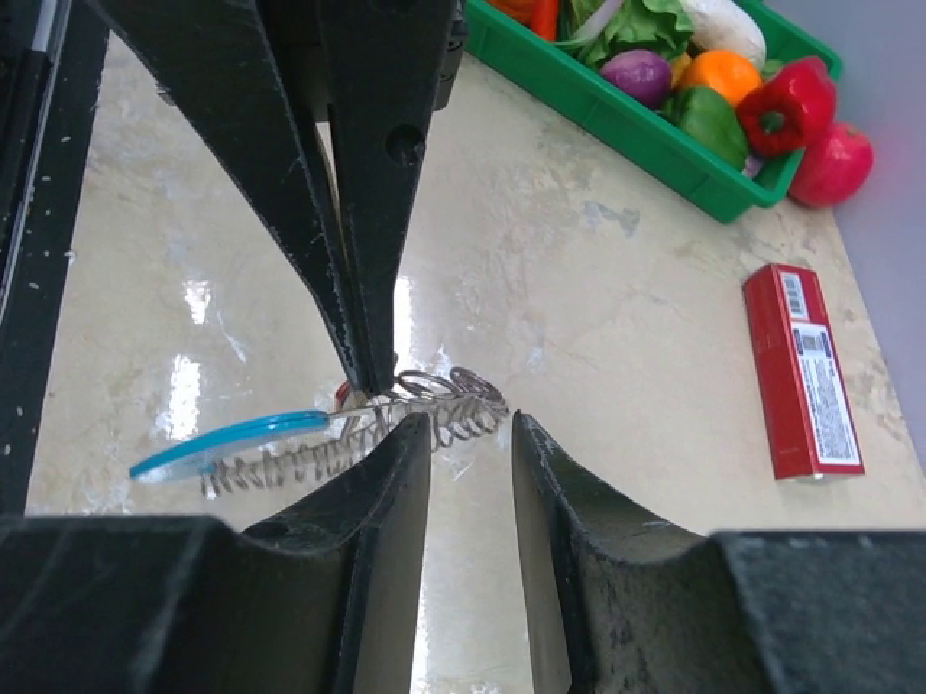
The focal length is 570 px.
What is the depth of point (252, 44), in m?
0.089
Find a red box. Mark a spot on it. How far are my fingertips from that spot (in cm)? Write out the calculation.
Where the fingertips would meet: pixel (469, 424), depth ≈ 14.9 cm
Red box: pixel (805, 404), depth ≈ 45.4 cm
Ahead = object depth - fingertip depth = 45.4 - 14.9 = 30.5 cm
Right of the fingertips ≈ 26.7 cm
Down from the fingertips ≈ 2.1 cm
Total distance = sqrt(ahead^2 + right^2 + down^2) = sqrt(30.5^2 + 26.7^2 + 2.1^2) = 40.6 cm
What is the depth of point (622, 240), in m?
0.523
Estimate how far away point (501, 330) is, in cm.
46.2
